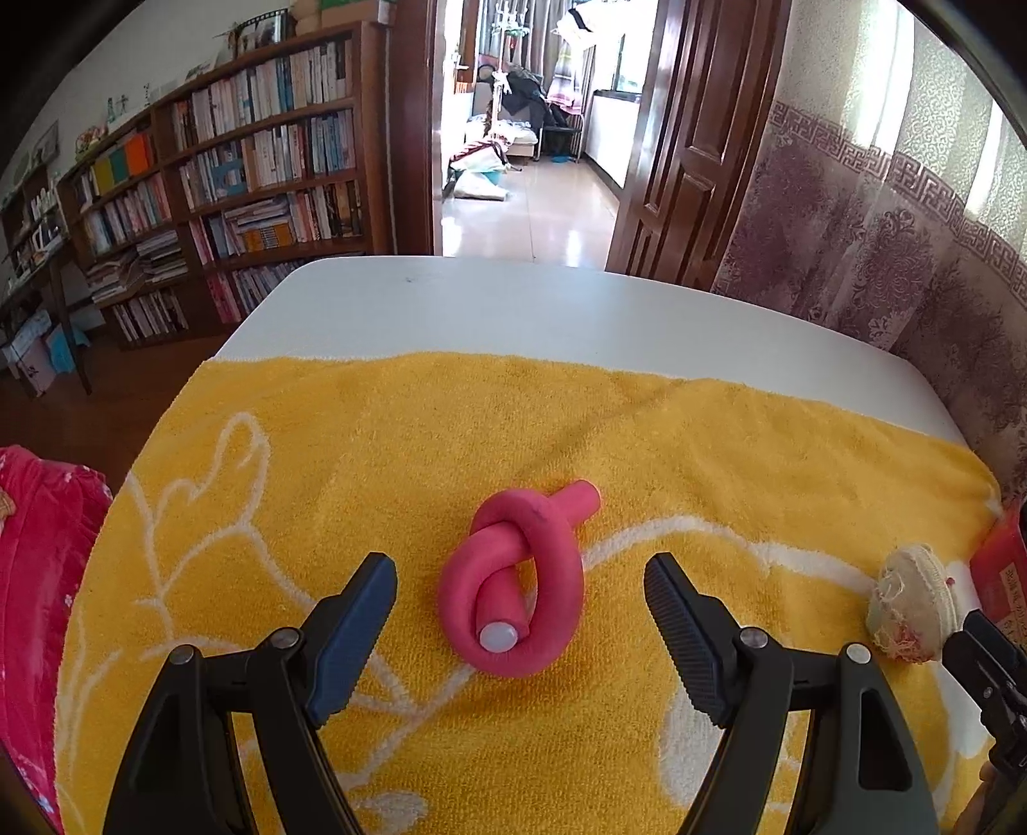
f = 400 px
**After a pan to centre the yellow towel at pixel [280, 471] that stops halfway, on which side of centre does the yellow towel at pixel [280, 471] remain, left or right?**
left

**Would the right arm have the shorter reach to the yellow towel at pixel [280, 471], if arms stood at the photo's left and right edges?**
no

